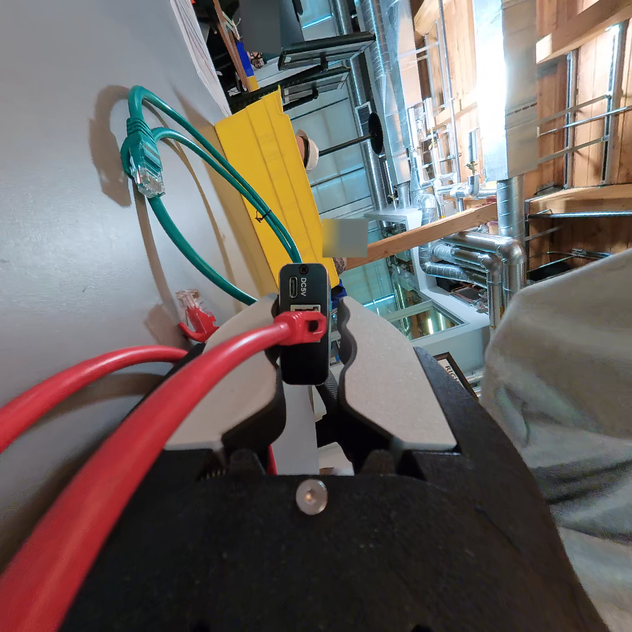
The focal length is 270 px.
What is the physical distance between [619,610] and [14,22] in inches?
16.22

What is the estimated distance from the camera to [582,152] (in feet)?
8.001

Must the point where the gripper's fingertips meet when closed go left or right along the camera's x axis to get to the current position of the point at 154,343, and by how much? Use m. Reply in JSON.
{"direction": "left", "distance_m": 0.066}

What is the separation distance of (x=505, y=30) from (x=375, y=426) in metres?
3.101

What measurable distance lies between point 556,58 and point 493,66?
875 mm

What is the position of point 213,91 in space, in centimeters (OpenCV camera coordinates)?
(-17.9, -39.4, 46.5)

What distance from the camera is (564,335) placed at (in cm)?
12.8

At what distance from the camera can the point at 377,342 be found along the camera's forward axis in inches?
3.70

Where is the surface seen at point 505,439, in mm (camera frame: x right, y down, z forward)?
(46, 30, 64)

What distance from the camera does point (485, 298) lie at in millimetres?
3424

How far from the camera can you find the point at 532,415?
0.469ft

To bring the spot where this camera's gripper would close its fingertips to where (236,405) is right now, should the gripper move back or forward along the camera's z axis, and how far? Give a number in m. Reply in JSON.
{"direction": "back", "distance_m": 0.072}

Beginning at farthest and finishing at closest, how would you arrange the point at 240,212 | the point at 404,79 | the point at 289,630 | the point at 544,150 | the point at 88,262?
the point at 404,79
the point at 544,150
the point at 240,212
the point at 88,262
the point at 289,630

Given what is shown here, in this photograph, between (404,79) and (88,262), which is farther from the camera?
(404,79)

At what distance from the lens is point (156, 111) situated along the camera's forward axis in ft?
0.621

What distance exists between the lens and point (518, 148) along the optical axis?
2220 millimetres

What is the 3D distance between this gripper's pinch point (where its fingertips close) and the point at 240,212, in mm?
274

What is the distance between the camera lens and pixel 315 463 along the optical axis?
31.2 cm

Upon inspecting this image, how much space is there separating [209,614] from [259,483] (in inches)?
0.70

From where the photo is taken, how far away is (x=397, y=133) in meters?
4.723

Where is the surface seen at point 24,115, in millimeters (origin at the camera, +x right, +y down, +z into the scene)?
(-94, -65, 86)

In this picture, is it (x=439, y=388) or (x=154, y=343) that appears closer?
(x=439, y=388)

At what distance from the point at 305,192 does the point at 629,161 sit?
326.9 centimetres

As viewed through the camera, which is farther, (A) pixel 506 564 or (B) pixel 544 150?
(B) pixel 544 150

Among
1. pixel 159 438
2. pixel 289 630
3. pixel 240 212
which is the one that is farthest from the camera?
pixel 240 212

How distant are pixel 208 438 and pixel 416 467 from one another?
0.049 m

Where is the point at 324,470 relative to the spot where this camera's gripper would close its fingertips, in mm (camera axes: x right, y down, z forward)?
(16, 261, 288)
